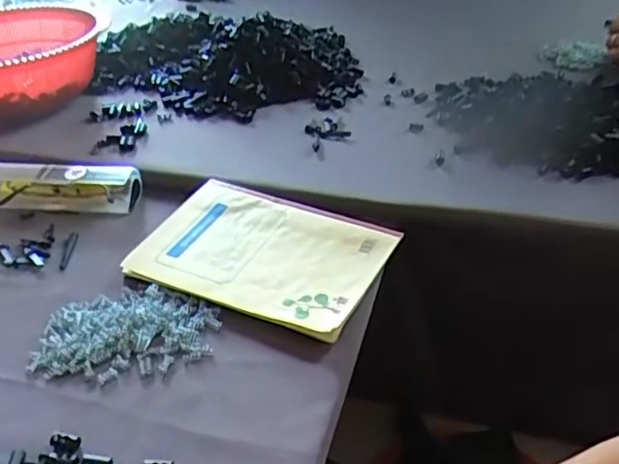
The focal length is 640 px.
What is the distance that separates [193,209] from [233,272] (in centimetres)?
9.8

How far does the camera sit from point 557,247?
0.591 metres

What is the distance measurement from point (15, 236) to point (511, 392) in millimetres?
568

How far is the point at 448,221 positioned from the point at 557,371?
10.04 inches

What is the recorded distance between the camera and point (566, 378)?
71.7 cm

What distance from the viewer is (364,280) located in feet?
1.746

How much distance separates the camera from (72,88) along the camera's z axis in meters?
0.849

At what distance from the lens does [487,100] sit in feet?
2.433

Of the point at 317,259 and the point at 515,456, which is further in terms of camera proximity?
the point at 515,456

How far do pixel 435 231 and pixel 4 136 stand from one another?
0.533 meters

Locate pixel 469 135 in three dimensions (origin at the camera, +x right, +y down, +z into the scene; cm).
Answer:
(17.7, -10.6, 70.5)

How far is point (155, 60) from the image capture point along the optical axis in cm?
91.7

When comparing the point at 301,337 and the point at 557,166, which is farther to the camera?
the point at 557,166

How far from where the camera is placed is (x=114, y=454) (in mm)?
414

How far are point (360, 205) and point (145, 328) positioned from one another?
0.235 meters

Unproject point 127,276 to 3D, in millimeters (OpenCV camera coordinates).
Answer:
(-160, 39, 563)

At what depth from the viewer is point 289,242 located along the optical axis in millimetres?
577

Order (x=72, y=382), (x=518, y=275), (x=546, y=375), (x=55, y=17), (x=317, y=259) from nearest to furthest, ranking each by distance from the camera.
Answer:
1. (x=72, y=382)
2. (x=317, y=259)
3. (x=518, y=275)
4. (x=546, y=375)
5. (x=55, y=17)

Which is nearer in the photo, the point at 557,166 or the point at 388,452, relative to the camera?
the point at 557,166

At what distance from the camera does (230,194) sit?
0.640 metres

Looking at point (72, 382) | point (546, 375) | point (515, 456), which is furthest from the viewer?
point (515, 456)

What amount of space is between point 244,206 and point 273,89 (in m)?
0.258

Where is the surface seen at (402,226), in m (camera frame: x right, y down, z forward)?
(0.085, -0.005, 0.584)
